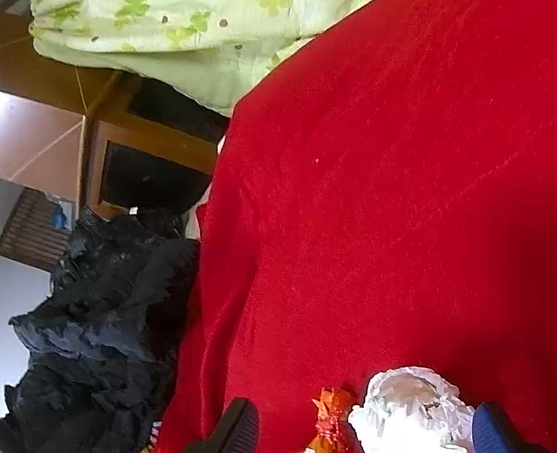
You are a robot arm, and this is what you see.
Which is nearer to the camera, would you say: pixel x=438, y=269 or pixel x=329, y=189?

Pixel x=438, y=269.

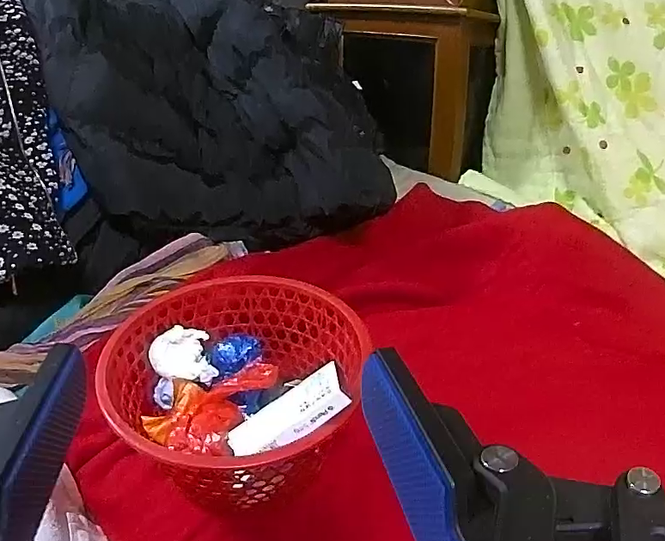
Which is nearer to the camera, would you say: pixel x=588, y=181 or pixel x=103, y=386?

Pixel x=103, y=386.

